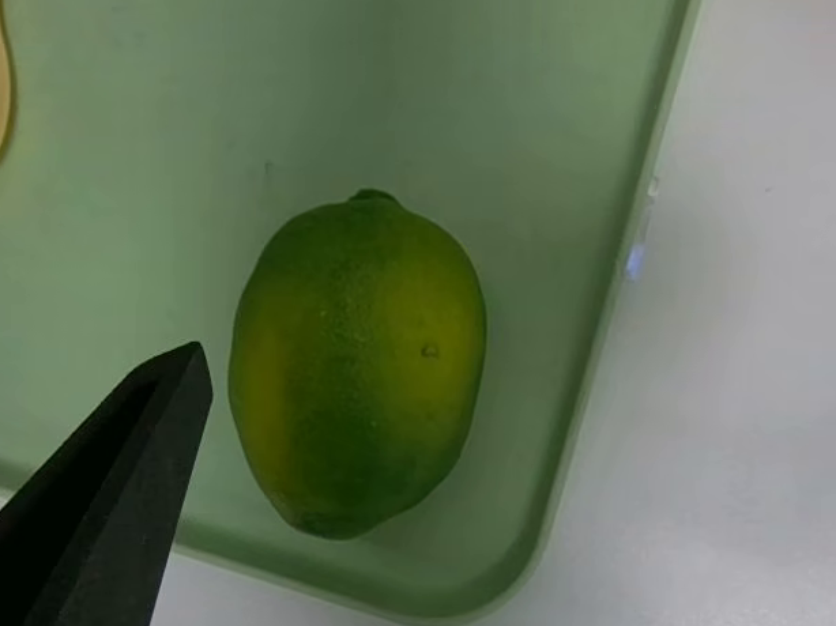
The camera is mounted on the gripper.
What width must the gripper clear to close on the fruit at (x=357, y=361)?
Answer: 2.3 inches
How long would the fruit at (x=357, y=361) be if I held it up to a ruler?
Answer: 3.3 inches
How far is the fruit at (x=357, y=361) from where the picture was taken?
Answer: 7.6 inches
